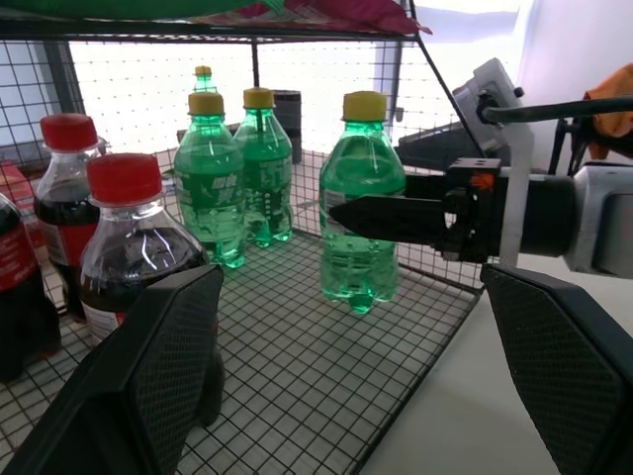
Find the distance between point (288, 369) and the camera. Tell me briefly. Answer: 0.270 m from the camera.
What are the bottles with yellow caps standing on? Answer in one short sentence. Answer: They are standing on a wire mesh shelf.
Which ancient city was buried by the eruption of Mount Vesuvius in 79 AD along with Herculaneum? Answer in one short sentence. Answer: The city was Pompeii.
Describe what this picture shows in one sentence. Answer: A gripper's view of a wire mesh rack holding soda bottles, with another robot arm reaching toward one of them.
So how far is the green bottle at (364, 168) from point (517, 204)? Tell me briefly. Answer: Estimated: 0.096 m.
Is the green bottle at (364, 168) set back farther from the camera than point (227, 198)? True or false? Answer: False.
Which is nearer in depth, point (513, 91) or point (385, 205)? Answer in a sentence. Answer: Pretty sure it's point (513, 91).
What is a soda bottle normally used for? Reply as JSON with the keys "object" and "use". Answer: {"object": "soda bottle", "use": "holding and pouring a soft drink"}
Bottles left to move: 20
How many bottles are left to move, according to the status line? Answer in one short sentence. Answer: There are 20 bottles left to move.
